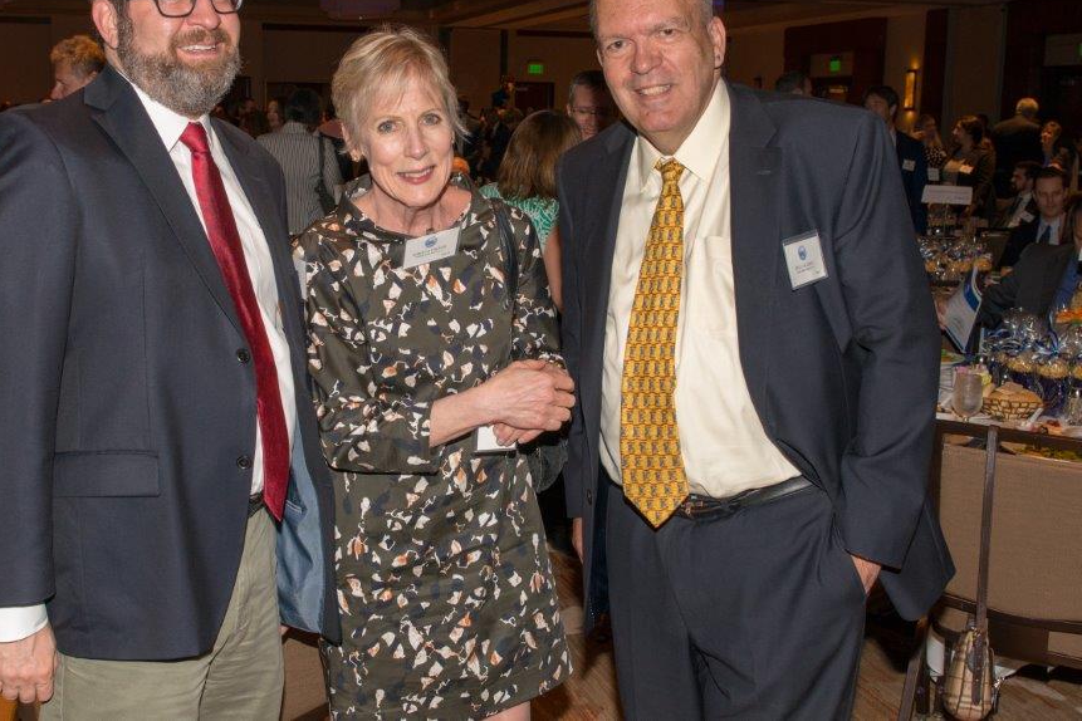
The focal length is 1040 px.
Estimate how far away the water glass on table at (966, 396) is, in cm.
326.8
